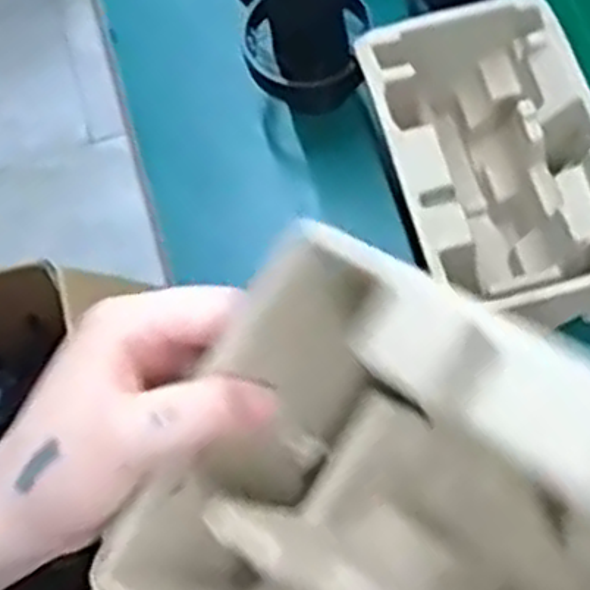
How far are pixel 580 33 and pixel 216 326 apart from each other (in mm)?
661

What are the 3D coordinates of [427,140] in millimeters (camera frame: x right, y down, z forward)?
(88, -101, 648)

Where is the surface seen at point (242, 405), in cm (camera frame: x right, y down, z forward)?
(-1.7, 3.7, 33.4)

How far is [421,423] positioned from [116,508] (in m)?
0.110

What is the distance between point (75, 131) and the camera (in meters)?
1.711

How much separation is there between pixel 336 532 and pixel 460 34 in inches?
17.76

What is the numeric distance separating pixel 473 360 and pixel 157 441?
0.107 meters

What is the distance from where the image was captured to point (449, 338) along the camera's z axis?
0.944ft

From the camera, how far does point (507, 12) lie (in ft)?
2.252

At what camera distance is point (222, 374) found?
13.25 inches

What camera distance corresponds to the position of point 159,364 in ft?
1.145

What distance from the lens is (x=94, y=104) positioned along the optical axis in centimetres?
171.5

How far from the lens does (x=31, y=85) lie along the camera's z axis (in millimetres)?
1781

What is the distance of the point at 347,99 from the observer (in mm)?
801

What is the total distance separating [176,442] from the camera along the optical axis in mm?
328

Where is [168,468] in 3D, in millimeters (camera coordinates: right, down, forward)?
(-41, 58, 336)
